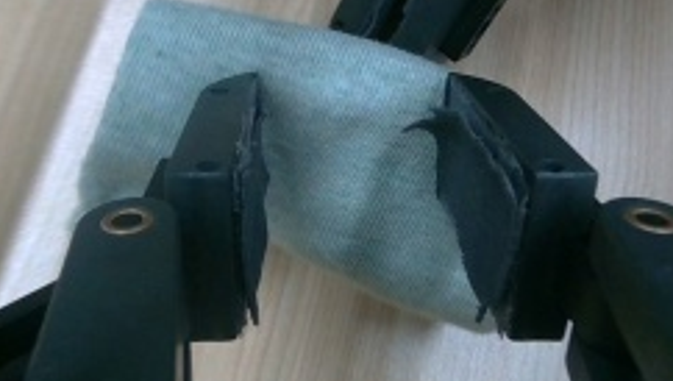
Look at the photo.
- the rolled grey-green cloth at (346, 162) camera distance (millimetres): 104
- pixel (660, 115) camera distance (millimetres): 159
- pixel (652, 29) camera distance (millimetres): 165
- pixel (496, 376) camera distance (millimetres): 140
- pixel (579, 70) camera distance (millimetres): 160
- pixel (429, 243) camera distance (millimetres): 105
